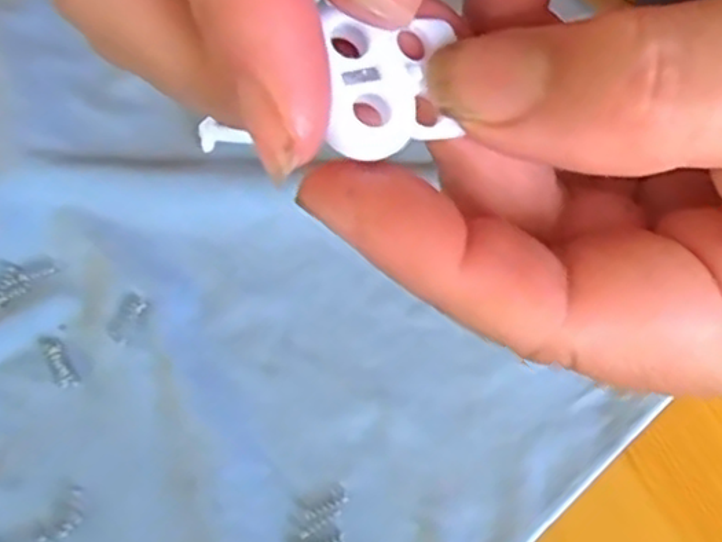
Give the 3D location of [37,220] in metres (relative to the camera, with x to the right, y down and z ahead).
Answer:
(-0.086, -0.014, 0.243)

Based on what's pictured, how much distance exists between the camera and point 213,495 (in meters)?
0.221

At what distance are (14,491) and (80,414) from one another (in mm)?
25

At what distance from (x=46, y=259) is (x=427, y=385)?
108 millimetres

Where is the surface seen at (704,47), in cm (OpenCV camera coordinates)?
(4.6, -3.0, 10.9)

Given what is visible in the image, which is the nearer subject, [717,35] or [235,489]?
[717,35]

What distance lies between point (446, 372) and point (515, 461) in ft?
0.094

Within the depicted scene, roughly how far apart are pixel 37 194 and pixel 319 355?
0.087 metres

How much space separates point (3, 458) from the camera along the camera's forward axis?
235 millimetres

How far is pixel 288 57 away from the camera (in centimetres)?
10.8

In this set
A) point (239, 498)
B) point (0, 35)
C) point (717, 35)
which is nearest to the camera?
point (717, 35)

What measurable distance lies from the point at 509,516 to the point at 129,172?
134mm

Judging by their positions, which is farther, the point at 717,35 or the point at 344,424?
the point at 344,424

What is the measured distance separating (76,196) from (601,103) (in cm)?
16.8

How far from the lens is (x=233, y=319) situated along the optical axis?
23.4cm

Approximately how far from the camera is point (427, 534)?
211 millimetres

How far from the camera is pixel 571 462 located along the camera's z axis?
0.210 m

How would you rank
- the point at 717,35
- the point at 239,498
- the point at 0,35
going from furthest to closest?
the point at 0,35, the point at 239,498, the point at 717,35

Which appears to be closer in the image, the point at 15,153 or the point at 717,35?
the point at 717,35

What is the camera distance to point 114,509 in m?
0.224

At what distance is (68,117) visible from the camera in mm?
246

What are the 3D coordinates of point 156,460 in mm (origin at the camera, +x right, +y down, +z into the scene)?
(-50, 47, 225)

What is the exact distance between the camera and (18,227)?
0.797ft
